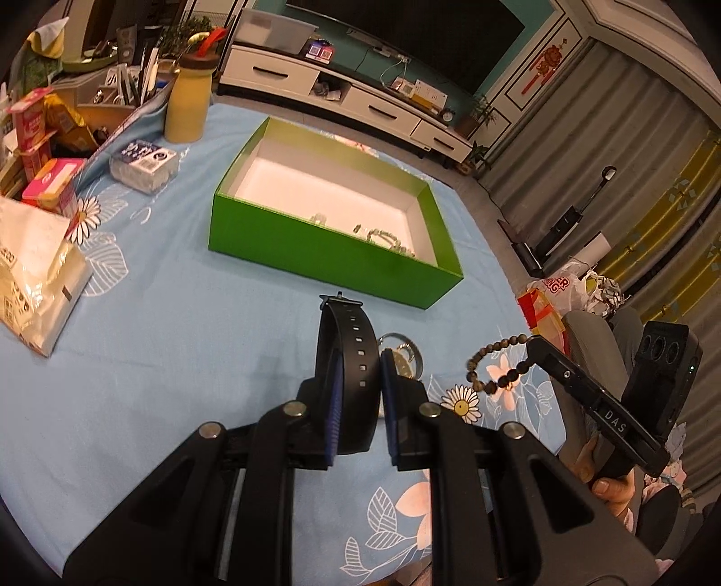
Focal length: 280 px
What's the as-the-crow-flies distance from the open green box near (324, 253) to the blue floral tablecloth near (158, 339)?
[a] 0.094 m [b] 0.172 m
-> b
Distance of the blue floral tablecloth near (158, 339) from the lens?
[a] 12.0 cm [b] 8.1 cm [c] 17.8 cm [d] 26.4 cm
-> c
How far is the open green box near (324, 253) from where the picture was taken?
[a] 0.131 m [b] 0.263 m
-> b
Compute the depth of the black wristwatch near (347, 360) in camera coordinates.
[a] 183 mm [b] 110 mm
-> b
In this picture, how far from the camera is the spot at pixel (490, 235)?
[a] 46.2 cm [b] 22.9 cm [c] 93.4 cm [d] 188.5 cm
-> d
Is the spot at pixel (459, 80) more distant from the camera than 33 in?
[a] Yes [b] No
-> a
